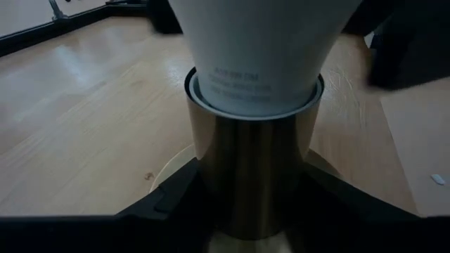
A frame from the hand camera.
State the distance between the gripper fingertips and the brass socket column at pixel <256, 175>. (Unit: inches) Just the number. 1.6
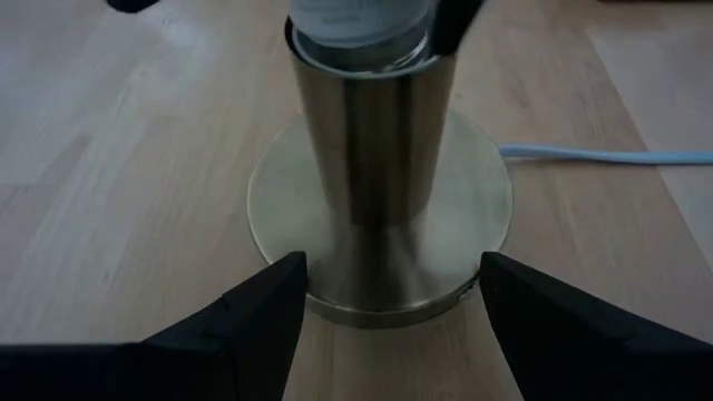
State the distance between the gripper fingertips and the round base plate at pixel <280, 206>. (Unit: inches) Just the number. 2.4
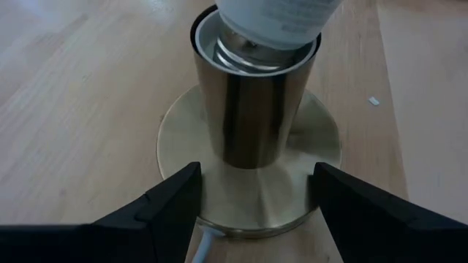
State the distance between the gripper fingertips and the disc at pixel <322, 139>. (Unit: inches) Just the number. 1.8
